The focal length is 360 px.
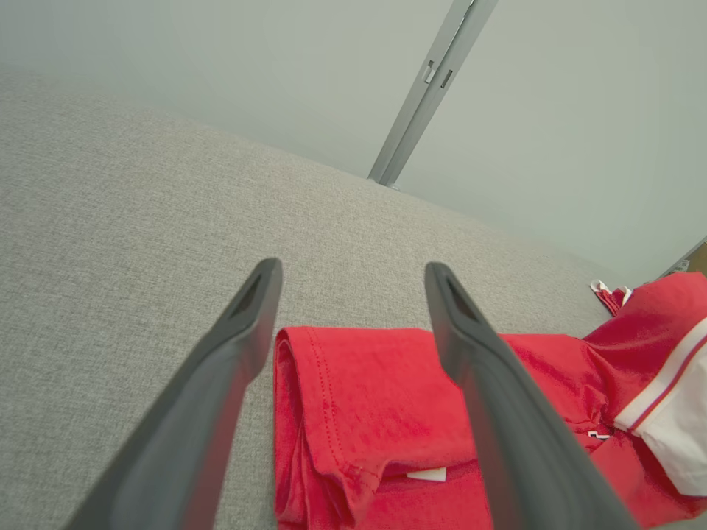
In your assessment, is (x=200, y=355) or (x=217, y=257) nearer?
(x=200, y=355)

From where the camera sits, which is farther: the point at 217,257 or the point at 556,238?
the point at 556,238

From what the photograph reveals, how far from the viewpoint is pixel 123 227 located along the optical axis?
22.3 centimetres

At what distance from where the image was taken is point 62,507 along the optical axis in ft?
0.42

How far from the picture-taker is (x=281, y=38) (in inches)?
22.83

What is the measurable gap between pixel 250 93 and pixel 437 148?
0.39 meters

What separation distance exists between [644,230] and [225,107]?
1.06 metres

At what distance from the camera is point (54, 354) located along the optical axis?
157 mm

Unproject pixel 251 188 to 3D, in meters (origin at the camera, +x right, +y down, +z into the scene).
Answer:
(-0.089, -0.068, 0.315)

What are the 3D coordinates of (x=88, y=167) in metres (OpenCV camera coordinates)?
(-0.191, -0.070, 0.249)

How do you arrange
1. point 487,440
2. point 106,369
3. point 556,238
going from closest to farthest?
point 487,440 < point 106,369 < point 556,238

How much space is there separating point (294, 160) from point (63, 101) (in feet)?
0.72

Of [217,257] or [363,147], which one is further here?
[363,147]

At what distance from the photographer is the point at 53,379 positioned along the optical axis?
0.495ft

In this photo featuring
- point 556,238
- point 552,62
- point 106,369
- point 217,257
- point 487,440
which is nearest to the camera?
point 487,440

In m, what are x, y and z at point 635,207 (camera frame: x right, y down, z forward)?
(0.705, -0.144, 0.898)

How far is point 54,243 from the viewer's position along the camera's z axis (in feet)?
0.64

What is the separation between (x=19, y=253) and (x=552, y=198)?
95.0 centimetres

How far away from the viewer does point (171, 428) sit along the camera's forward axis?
61 millimetres

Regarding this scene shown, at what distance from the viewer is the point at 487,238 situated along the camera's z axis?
17.41 inches

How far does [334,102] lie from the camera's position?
26.12 inches

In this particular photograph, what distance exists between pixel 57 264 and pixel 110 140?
0.14m

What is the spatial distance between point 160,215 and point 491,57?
0.65 meters
